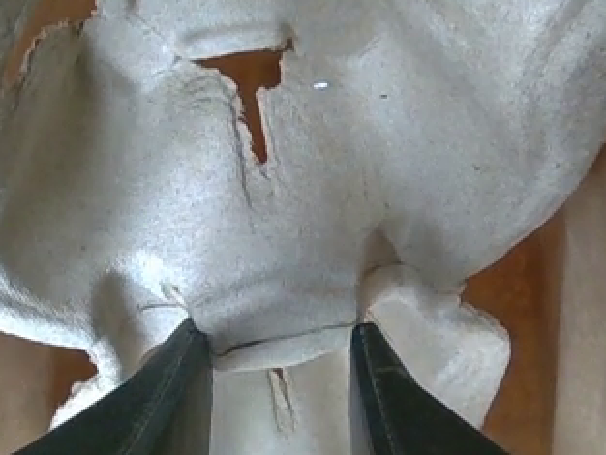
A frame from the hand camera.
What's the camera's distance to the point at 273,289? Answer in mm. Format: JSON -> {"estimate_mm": 136}
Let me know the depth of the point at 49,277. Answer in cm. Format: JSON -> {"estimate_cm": 12.4}
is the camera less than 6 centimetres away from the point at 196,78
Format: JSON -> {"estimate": false}
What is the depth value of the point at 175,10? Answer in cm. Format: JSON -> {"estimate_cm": 11.8}
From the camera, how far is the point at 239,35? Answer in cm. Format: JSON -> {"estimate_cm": 12.1}
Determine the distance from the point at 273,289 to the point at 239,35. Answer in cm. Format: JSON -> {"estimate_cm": 4.4}
